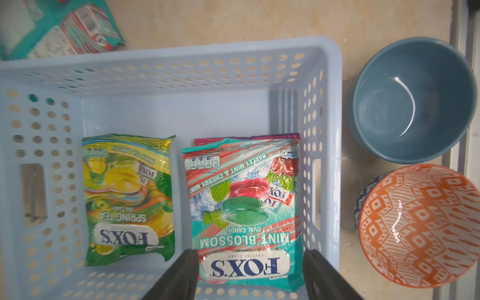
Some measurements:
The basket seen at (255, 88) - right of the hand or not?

Yes.

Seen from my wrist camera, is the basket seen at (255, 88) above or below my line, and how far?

Up: 66 millimeters.

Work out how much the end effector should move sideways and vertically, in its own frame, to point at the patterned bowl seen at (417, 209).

Right: 206 millimeters, then down: 53 millimeters.

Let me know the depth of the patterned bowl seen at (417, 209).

200 millimeters.

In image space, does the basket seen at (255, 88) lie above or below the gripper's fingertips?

Above.

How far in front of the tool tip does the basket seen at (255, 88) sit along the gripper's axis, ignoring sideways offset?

163 millimeters.

